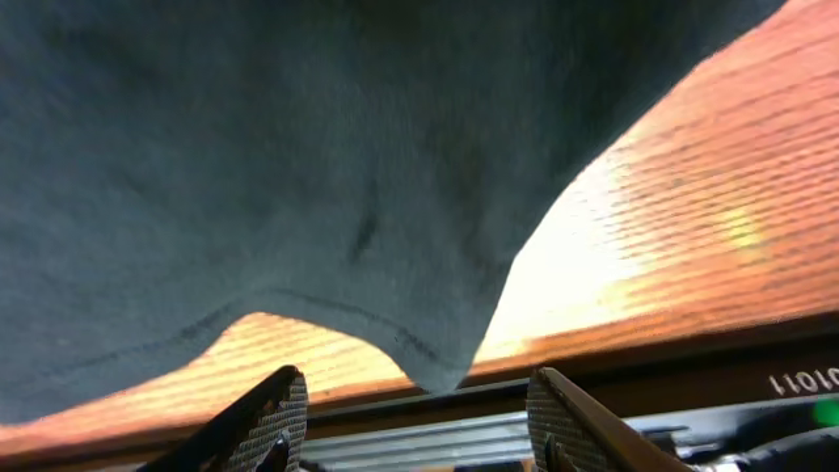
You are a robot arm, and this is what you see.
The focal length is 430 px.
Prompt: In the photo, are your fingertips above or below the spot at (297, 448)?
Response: above

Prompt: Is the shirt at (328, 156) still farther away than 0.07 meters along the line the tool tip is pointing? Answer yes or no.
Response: no

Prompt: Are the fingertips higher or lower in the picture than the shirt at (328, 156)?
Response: lower

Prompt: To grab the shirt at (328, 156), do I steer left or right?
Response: left

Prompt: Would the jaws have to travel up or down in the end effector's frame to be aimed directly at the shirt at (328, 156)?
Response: up

